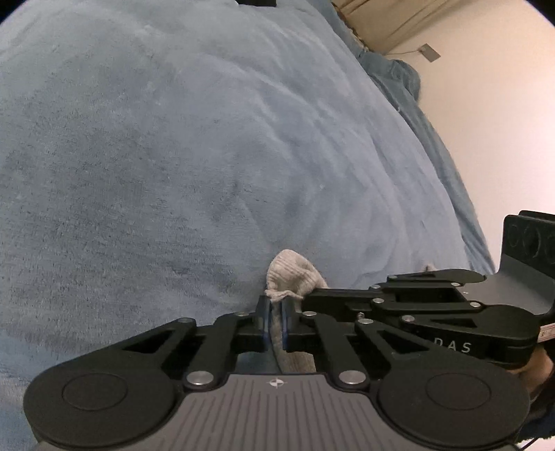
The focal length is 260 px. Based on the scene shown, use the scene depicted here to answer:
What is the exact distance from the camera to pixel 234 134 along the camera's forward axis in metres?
0.185

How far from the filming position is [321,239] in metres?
0.199

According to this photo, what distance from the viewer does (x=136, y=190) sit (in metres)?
0.121

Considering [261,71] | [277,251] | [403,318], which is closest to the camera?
[403,318]

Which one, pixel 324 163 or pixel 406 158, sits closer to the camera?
pixel 324 163

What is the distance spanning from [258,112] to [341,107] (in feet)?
0.575

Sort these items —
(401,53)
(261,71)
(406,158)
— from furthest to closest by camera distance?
(401,53) > (406,158) > (261,71)

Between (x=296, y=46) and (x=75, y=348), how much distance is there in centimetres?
49.7

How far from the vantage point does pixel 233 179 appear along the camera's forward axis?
16.9 centimetres

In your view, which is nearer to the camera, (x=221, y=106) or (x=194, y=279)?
(x=194, y=279)

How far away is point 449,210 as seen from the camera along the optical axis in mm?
402

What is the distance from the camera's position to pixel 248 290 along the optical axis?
148 mm

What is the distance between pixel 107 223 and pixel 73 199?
2.1cm

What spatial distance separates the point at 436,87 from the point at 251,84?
4.469 feet

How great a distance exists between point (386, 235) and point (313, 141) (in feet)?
0.406

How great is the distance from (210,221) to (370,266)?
0.491 ft

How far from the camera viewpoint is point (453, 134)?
0.959 m

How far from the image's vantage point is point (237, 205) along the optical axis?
0.163m

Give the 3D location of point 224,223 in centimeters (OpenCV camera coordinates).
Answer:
(-3.1, -1.0, 15.3)

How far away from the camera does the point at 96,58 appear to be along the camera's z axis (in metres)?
0.116

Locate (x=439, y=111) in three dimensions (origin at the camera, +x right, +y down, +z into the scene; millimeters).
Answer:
(838, -656, 1009)

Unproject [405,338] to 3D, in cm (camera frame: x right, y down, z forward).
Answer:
(4.4, 3.4, 7.6)

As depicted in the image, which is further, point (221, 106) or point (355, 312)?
point (221, 106)
